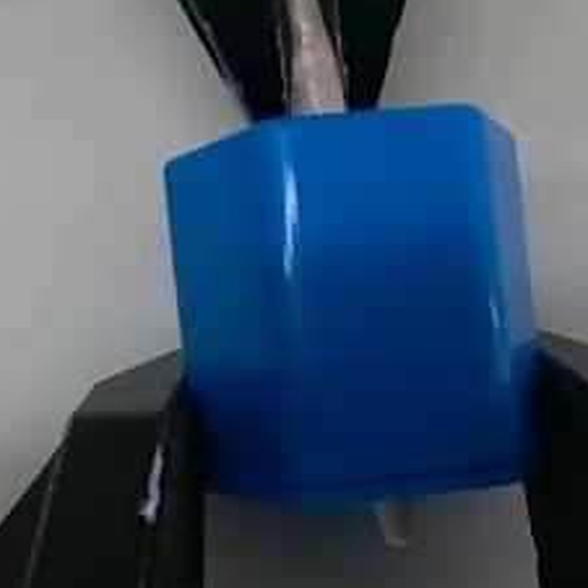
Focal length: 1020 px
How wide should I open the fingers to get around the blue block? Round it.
3 cm.
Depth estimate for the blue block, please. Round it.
8 cm.
